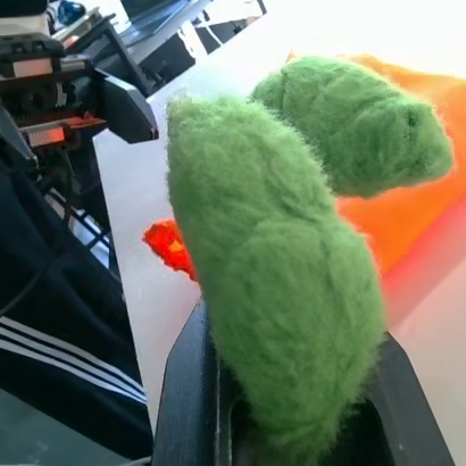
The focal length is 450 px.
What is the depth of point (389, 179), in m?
0.084
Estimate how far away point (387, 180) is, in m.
0.084
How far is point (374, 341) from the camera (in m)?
0.062
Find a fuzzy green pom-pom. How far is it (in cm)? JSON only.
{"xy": [379, 140], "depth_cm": 7.8}
